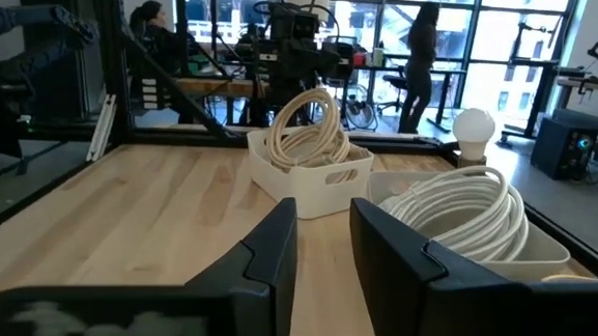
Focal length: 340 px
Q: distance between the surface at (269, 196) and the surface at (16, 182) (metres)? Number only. 2.490
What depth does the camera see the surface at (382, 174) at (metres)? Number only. 0.453
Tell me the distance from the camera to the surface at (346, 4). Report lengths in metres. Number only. 4.030
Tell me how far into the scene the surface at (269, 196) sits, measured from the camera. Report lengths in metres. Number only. 0.540
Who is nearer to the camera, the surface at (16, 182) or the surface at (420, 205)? surface at (420, 205)
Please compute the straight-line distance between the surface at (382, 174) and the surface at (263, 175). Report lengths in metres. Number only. 0.191
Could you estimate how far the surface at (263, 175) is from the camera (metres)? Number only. 0.543
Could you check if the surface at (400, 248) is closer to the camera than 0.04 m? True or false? False
